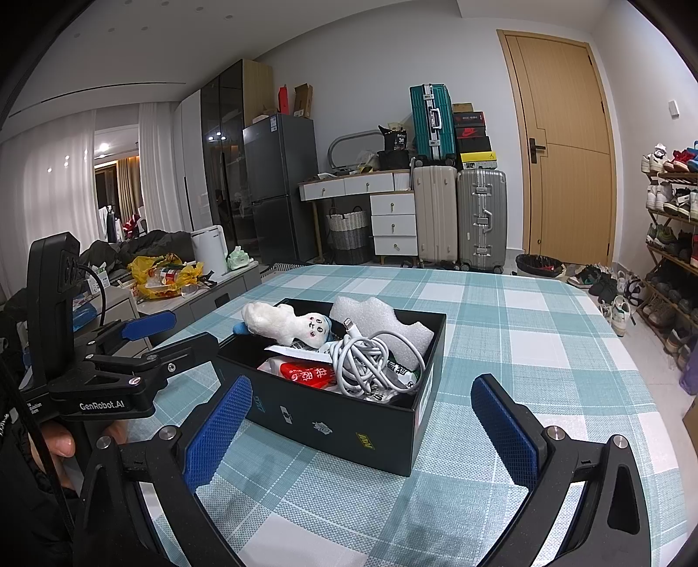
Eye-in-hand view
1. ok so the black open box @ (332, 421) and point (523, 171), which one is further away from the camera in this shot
Point (523, 171), by depth.
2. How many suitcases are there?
There are three suitcases.
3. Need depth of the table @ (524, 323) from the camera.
Approximately 1.1 feet.
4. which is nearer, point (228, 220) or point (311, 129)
Point (311, 129), it seems.
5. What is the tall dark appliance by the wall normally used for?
Keeping food cold
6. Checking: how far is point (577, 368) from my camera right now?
It's roughly 0.7 feet from the lens.
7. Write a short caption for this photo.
A black box of assorted items sits on a checked tablecloth in a cluttered room.
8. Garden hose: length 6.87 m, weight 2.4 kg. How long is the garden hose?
6.87 m
